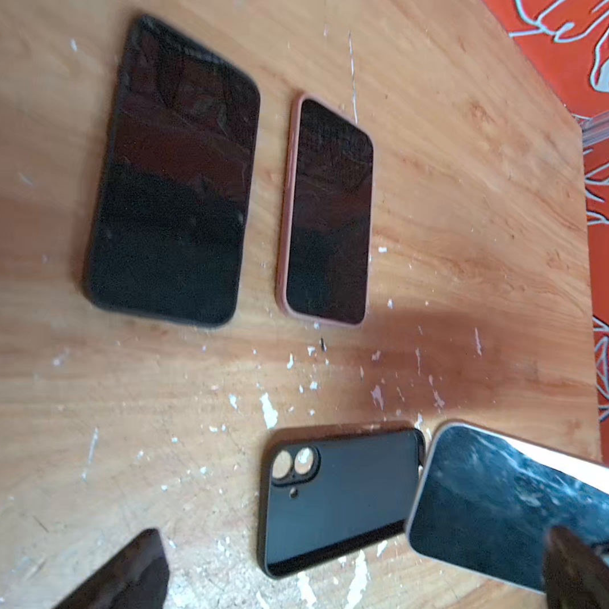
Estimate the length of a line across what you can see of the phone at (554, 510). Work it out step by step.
True span ~ 7.0 cm
Endpoints: (530, 589), (572, 457)
Span in the image = sqrt((572 - 530)**2 + (589 - 457)**2) = 139 px
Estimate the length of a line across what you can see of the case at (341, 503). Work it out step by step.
True span ~ 8.0 cm
Endpoints: (330, 434), (350, 552)
Span in the image = sqrt((350 - 330)**2 + (552 - 434)**2) = 120 px
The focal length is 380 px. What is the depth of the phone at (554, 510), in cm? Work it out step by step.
Depth = focal length * true span / span in the image = 380 * 7.0 / 139 = 19.1 cm
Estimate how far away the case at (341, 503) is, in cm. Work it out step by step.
Depth = focal length * true span / span in the image = 380 * 8.0 / 120 = 25.3 cm
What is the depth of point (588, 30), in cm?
56.5
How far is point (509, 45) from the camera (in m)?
0.53
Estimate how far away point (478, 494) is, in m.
0.20
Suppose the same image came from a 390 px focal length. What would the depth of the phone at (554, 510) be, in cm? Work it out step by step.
Depth = focal length * true span / span in the image = 390 * 7.0 / 139 = 19.6 cm
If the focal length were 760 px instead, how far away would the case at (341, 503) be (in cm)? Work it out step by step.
Depth = focal length * true span / span in the image = 760 * 8.0 / 120 = 50.7 cm
